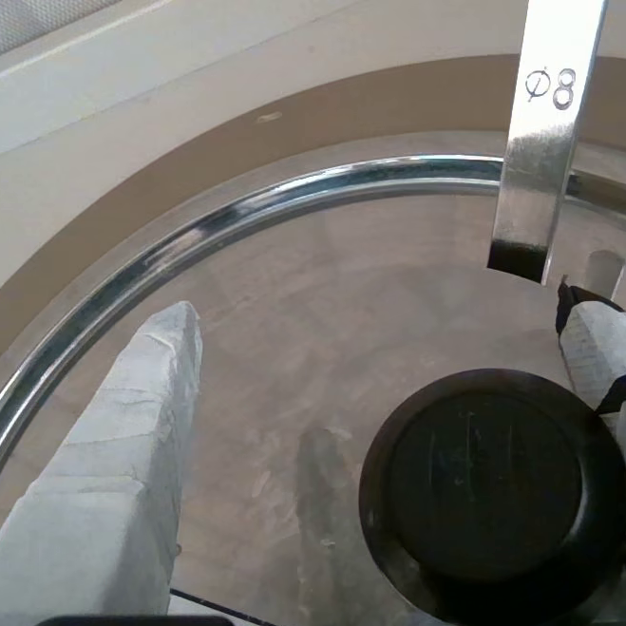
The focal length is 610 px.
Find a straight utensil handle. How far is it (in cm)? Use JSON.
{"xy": [561, 31], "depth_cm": 12.1}
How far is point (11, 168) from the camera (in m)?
0.248
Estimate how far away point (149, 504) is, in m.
0.082
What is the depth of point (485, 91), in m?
0.194
